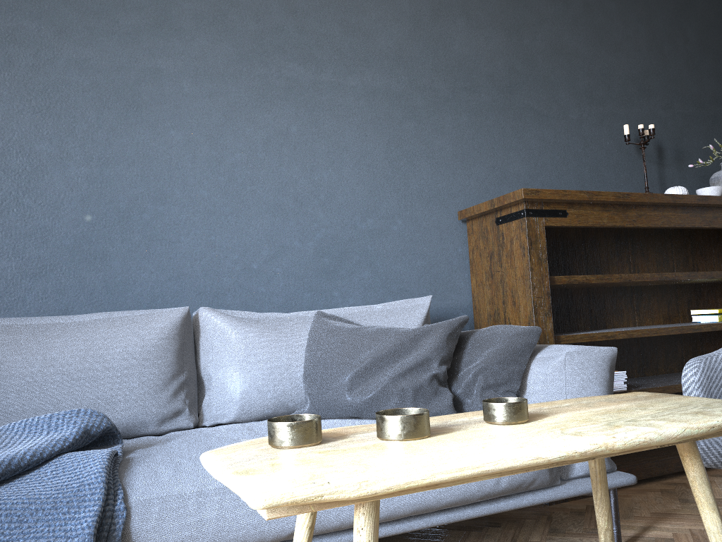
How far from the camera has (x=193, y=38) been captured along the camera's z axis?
7.74 feet

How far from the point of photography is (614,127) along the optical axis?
3172 millimetres

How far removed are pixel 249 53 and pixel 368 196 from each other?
0.72 m

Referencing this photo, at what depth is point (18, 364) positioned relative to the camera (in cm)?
169

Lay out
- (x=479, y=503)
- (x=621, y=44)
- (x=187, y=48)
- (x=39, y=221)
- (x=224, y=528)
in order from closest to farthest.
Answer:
(x=224, y=528)
(x=479, y=503)
(x=39, y=221)
(x=187, y=48)
(x=621, y=44)

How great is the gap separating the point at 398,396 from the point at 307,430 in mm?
1004

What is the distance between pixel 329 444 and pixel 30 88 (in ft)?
6.27

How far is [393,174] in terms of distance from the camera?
2.64m

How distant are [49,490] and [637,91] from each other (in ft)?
10.5

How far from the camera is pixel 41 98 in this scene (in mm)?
2135

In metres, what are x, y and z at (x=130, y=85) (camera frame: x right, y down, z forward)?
(-0.83, -0.70, 2.25)

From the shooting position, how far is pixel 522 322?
2404mm

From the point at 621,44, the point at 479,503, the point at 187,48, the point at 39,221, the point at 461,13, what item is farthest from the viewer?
the point at 621,44

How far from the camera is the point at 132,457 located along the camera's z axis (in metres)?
1.48

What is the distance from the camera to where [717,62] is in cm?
353

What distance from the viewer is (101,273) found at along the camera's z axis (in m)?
2.16

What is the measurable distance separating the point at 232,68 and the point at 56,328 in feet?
3.91

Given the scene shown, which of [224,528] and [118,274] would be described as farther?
[118,274]

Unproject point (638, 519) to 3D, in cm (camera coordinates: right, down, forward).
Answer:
(92, 79, 208)

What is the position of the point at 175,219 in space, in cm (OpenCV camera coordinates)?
(-67, -22, 227)

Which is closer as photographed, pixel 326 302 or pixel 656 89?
pixel 326 302

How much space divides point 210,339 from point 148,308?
0.35 m

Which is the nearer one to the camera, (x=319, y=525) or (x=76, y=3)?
(x=319, y=525)
